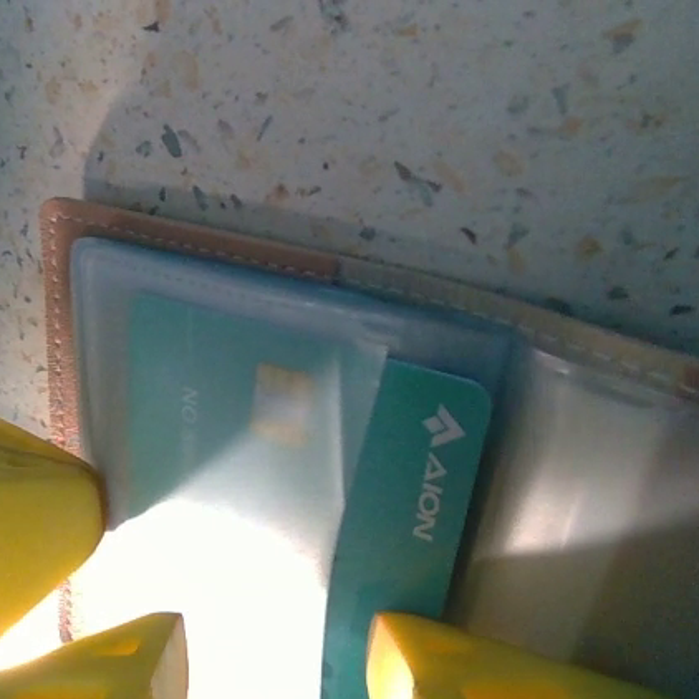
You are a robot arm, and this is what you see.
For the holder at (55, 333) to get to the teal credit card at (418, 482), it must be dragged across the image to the right.
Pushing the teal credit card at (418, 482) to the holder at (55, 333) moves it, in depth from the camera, farther
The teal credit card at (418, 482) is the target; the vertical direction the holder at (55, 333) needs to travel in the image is down.
